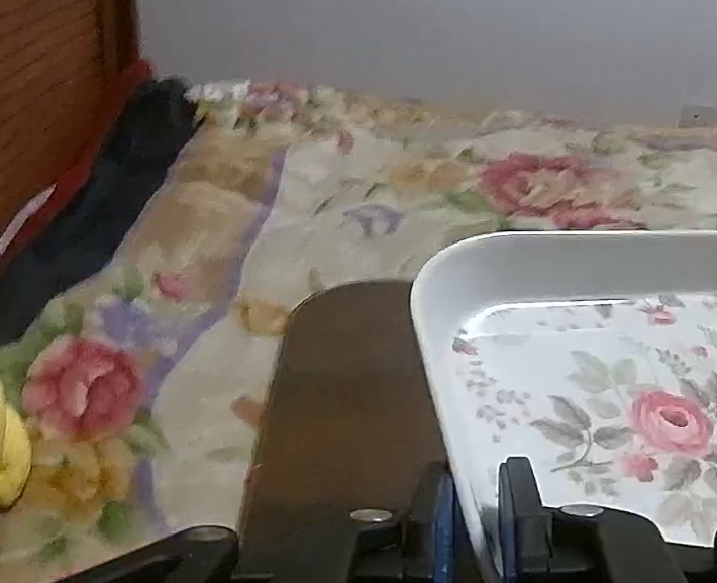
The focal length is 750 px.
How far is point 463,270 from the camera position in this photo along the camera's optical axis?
21.0 cm

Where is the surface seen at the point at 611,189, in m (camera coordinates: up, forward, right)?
(0.158, 1.100, 0.383)

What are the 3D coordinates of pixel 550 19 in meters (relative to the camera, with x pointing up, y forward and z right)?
(0.729, 1.870, 0.493)

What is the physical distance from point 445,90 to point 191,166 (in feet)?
3.735

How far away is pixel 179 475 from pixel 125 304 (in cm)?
21.7

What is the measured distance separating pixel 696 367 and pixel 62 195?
863mm

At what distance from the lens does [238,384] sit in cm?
68.2

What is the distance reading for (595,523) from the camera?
99 millimetres

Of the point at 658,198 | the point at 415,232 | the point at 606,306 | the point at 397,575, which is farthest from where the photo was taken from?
the point at 658,198

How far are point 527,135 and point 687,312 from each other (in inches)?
43.51

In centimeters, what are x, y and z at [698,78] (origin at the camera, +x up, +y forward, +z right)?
(61.0, 190.1, 93.5)

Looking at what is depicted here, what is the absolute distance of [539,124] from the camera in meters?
1.314

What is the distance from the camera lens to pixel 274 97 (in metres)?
1.266

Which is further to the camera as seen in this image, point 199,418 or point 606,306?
point 199,418

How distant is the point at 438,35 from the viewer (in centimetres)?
192.6

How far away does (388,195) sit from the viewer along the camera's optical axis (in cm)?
105.1

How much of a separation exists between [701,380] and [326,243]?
0.747 meters

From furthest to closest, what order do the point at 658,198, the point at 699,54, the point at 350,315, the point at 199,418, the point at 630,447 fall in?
the point at 699,54 > the point at 658,198 > the point at 199,418 > the point at 350,315 > the point at 630,447

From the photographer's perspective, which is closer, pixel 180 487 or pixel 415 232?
pixel 180 487

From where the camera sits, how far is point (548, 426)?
181 millimetres

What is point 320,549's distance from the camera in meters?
0.095

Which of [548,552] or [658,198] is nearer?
[548,552]

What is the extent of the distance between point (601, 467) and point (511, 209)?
2.916ft
